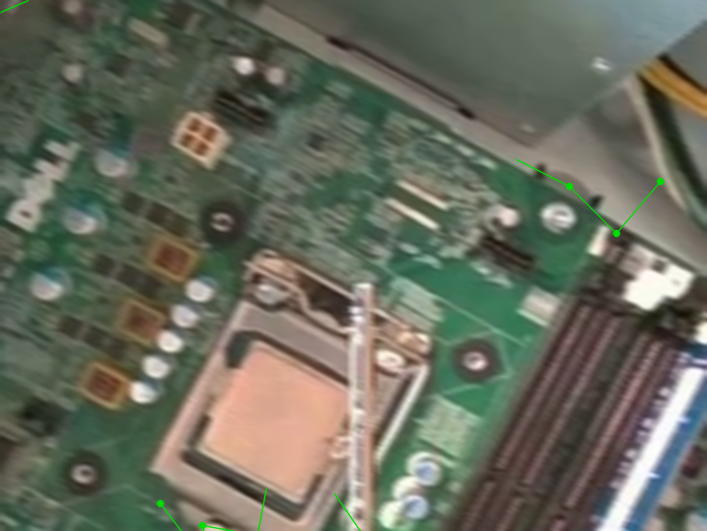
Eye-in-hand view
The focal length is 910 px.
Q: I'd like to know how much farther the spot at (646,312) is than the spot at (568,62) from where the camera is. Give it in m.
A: By about 0.045 m.
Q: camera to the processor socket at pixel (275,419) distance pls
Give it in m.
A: The camera is 0.233 m from the processor socket at pixel (275,419).
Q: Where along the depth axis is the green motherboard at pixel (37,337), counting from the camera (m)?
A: That's 0.237 m.
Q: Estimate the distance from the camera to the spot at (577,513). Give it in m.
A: 0.233 m.
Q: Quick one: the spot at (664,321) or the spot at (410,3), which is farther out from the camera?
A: That's the spot at (664,321).
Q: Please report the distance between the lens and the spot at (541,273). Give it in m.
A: Its depth is about 0.244 m.
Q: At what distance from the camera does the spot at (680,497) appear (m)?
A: It's about 0.237 m away.
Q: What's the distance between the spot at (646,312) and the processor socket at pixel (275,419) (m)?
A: ~0.098 m
